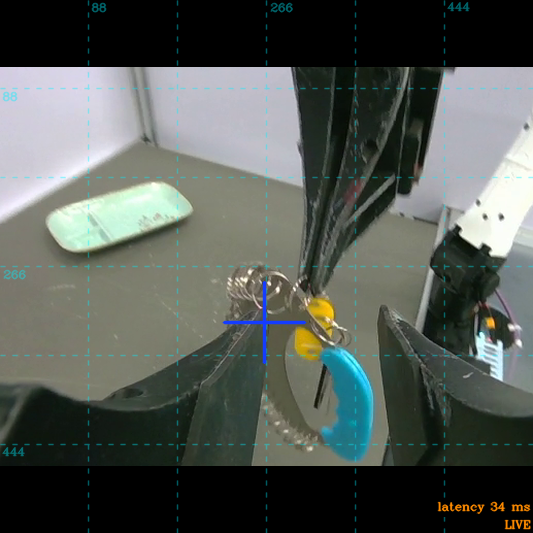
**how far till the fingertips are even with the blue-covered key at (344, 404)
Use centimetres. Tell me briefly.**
0.9 cm ahead.

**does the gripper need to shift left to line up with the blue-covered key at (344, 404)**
No.

